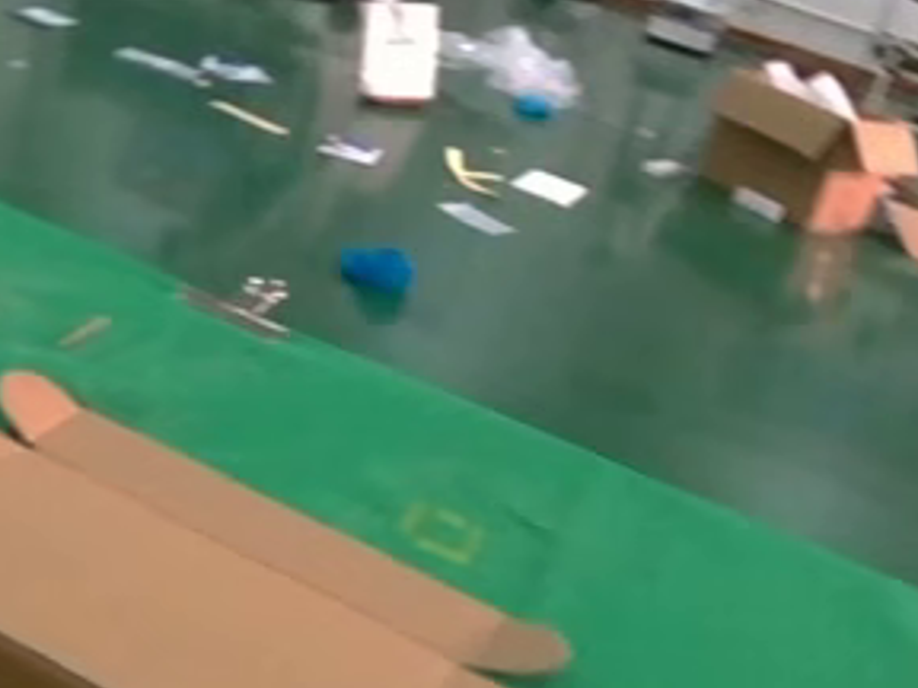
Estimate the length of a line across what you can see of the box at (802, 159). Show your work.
Physical span ~ 60.0 cm
Edge pixels: (716, 129), (884, 188)
Span in the image = sqrt((884 - 716)**2 + (188 - 129)**2) = 178 px
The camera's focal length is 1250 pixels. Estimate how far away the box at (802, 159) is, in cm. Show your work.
Depth = focal length * physical span / span in the image = 1250 * 60.0 / 178 = 421.3 cm
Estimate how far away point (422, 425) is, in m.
0.736
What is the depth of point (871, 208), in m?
4.401
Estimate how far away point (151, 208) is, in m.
2.916
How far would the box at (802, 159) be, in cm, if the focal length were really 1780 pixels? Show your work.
Depth = focal length * physical span / span in the image = 1780 * 60.0 / 178 = 600.0 cm
